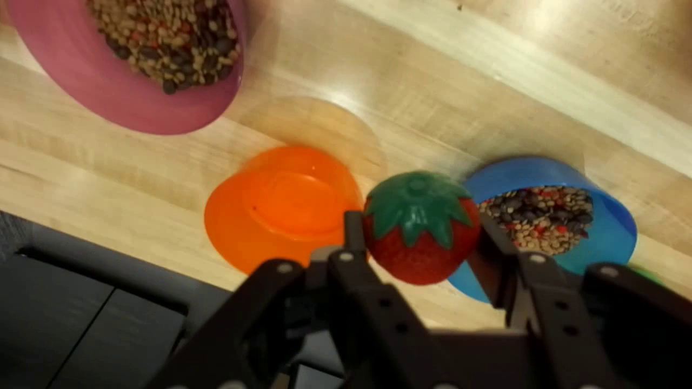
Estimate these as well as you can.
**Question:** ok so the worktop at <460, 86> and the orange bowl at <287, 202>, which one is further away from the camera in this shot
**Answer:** The orange bowl.

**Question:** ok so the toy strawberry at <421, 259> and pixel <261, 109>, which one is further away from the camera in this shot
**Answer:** Pixel <261, 109>.

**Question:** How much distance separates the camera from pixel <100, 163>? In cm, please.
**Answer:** 32.6 cm.

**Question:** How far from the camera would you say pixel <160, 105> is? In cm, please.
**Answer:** 25.0 cm.

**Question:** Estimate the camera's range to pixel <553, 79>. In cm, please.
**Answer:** 23.7 cm.

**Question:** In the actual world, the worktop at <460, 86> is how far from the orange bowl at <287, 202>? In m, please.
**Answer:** 0.158 m.

